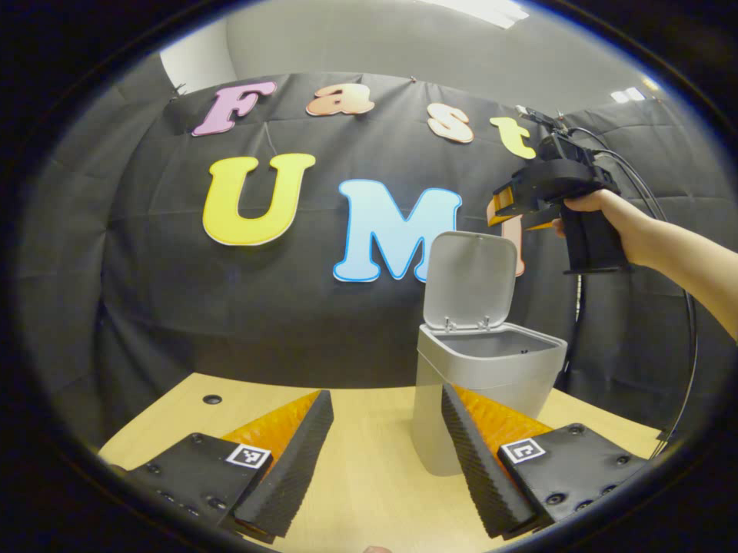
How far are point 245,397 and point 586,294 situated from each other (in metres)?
1.46

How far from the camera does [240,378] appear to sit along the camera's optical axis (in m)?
0.70

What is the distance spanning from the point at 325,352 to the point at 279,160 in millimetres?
741

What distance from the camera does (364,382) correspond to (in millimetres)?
750

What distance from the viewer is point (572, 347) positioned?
82.8 centimetres

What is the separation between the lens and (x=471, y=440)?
0.07 m

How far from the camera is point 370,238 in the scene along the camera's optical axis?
74.5 centimetres

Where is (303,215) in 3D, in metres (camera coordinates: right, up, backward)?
(-0.207, 0.218, -0.731)

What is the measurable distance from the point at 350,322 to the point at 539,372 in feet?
1.82

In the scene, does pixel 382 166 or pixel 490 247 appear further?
pixel 382 166

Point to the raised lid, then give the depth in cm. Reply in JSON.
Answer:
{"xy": [469, 280], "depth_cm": 51.0}

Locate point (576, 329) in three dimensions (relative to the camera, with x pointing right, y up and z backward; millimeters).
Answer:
(985, -278, -839)

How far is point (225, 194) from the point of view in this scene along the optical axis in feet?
2.22

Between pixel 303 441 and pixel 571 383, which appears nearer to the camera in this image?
pixel 303 441

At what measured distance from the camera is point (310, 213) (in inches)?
28.92

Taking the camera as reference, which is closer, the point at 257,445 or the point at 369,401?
the point at 257,445

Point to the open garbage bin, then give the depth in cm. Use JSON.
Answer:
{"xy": [487, 361], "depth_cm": 28.1}

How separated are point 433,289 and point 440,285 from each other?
17 millimetres

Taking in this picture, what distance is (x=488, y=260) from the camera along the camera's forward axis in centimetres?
50.5
